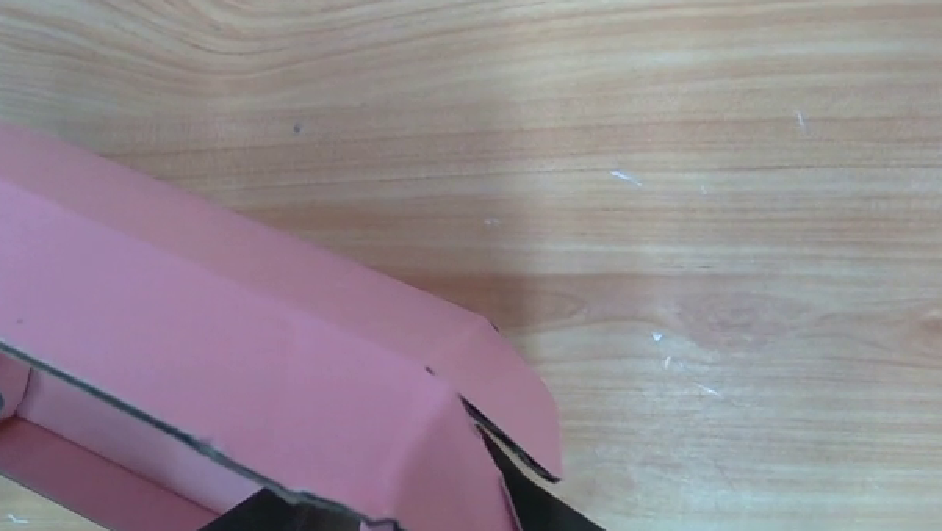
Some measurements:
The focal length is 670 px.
Question: State whether the paper box at (x=216, y=365) appears left or right of the gripper.
Answer: left

